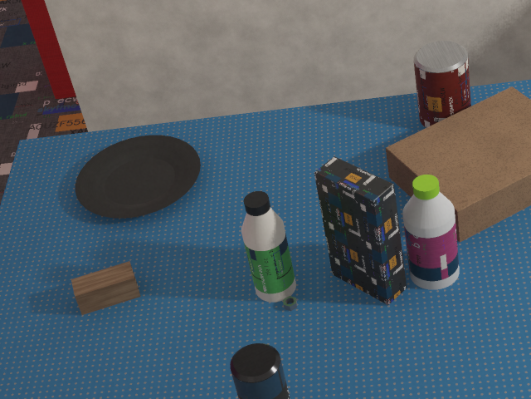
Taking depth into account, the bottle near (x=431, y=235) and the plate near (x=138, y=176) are 0.50 m apart.
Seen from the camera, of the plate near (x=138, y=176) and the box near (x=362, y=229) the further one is the plate.
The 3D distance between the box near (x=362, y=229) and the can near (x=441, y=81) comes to 0.33 m.
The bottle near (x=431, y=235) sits 1.36 m from the camera.
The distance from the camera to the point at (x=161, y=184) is 1.65 m.
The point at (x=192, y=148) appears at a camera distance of 1.69 m.
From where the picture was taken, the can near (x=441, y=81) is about 1.58 m away.
